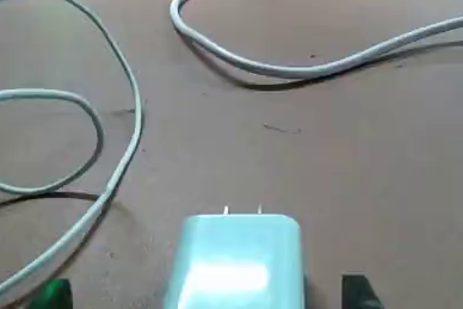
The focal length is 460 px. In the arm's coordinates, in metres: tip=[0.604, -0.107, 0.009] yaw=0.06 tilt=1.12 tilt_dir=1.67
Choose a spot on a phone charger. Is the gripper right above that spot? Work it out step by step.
Phone charger: at (235, 291)
Spot straight below the gripper: (211, 281)
Offset right in the image: about 0.009 m
Offset up in the image: about -0.018 m
Image right, in the arm's axes = (cos(yaw), sin(yaw)) = (cos(0.06), sin(0.06)) = (0.998, 0.060)
Image up, in the arm's axes = (-sin(yaw), cos(yaw)) = (-0.060, 0.998)
Move = offset right * image right + offset up * image up = 0.009 * (0.998, 0.060) + (-0.018) * (-0.060, 0.998) = (0.010, -0.017) m
Goal = tip + move = (0.604, -0.107) + (0.010, -0.017) = (0.614, -0.124) m
Distance to move = sqrt(0.010^2 + (-0.017)^2) = 0.01972 m
Lined up (within 0.02 m)? 0.01972 < 0.02, so yes
